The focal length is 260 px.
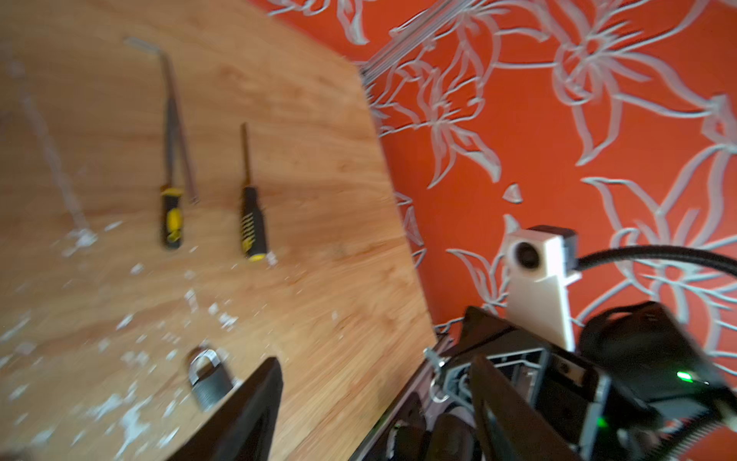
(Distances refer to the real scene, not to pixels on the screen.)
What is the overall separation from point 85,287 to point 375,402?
40.6 cm

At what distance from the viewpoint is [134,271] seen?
250mm

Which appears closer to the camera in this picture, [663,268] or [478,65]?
[663,268]

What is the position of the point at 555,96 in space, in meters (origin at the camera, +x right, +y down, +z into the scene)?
(0.364, -0.236, 0.521)

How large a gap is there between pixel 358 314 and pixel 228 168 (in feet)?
0.994

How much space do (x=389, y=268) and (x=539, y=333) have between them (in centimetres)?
38.2

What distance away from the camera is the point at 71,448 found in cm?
19.7

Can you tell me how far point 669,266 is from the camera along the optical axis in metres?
0.454

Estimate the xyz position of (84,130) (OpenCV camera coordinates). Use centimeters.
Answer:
(-28.0, -8.2, 24.8)

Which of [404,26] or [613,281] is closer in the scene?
[613,281]

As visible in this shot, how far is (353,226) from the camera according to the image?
1.696 feet

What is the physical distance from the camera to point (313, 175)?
1.537ft

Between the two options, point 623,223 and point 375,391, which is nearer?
point 375,391

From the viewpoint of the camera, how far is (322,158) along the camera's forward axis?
1.637 feet

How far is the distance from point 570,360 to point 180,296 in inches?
13.96

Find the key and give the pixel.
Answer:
[434,358]

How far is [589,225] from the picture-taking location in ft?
1.683

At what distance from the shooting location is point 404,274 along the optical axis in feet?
2.009
